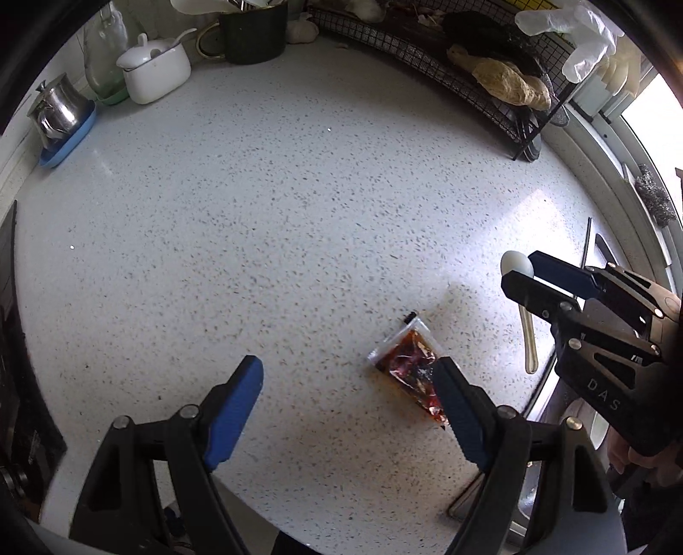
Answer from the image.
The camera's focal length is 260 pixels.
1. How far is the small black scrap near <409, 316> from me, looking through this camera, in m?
0.164 m
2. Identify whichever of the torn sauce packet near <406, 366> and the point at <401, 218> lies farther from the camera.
The point at <401, 218>
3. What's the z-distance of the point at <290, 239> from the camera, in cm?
16.8 cm
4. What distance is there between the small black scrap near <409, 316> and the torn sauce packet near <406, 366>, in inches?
1.3 in
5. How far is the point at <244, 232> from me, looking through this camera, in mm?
165 mm
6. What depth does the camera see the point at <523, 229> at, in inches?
8.0 in
